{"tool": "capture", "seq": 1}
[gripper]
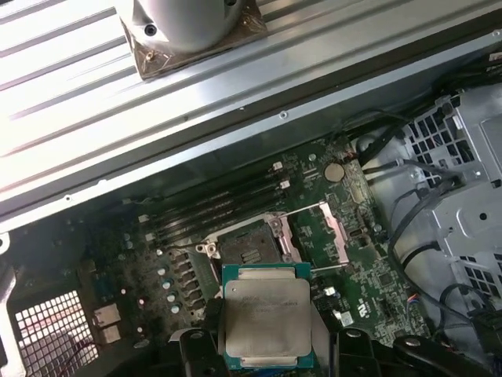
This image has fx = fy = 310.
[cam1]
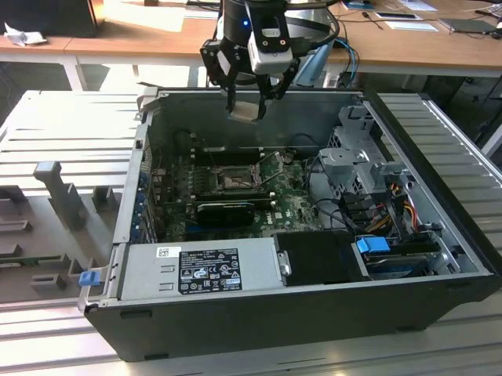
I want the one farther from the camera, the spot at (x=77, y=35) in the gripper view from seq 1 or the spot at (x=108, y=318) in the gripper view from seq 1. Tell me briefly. The spot at (x=77, y=35) in the gripper view from seq 1 is more distant.
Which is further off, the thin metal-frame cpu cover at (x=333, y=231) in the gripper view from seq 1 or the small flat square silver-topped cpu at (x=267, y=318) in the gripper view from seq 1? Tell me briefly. The thin metal-frame cpu cover is further away.
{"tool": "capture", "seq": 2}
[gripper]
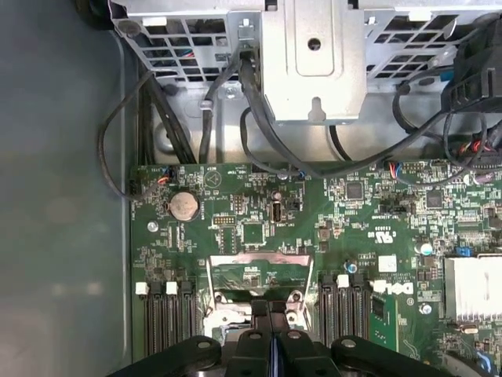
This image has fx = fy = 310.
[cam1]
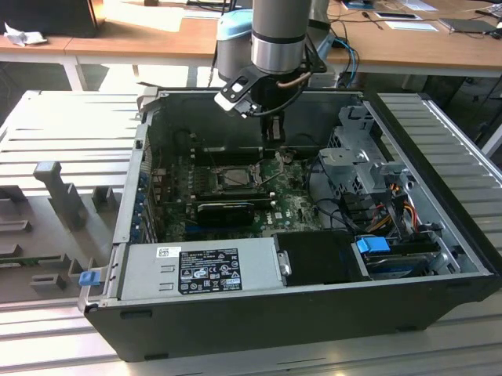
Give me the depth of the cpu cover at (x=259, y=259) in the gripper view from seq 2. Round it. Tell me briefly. That's 22 cm.
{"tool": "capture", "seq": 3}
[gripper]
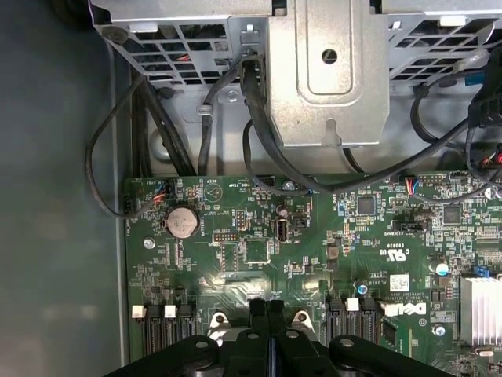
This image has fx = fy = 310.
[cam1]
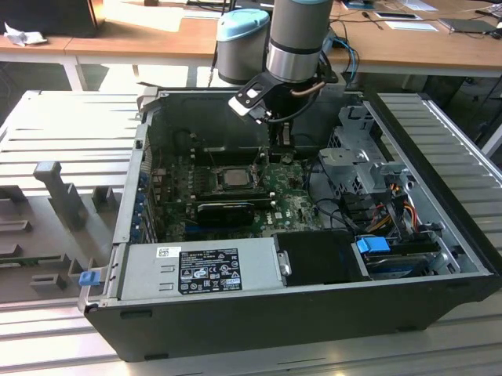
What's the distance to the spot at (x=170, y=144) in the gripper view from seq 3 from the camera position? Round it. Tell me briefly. The spot at (x=170, y=144) in the gripper view from seq 3 sits about 21 cm away.
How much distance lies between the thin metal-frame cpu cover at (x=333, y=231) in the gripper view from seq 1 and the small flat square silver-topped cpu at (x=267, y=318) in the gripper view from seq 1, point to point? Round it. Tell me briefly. The distance is about 19 cm.
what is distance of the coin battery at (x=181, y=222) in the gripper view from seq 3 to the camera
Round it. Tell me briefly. 20 cm from the camera.
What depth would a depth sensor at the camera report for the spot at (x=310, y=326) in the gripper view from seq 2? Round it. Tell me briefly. Approximately 22 cm.
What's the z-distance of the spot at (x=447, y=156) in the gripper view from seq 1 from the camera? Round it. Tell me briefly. It's 29 cm away.
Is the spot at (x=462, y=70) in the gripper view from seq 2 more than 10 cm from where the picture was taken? yes
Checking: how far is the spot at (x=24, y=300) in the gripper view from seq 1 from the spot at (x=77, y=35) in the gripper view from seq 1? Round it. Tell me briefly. Roughly 31 cm.
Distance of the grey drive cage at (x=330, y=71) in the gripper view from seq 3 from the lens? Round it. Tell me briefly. I'd estimate 12 cm.
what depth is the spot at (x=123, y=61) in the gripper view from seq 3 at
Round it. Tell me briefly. 21 cm from the camera.
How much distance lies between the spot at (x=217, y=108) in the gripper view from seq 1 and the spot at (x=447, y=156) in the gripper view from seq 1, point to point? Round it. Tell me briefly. Roughly 24 cm.
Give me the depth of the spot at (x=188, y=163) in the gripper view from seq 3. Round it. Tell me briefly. The depth is 22 cm.
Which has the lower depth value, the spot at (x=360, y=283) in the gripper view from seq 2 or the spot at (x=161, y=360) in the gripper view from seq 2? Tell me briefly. The spot at (x=161, y=360) in the gripper view from seq 2.
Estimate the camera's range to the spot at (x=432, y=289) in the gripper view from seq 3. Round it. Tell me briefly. Close to 21 cm.
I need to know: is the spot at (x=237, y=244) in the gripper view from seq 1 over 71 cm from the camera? no
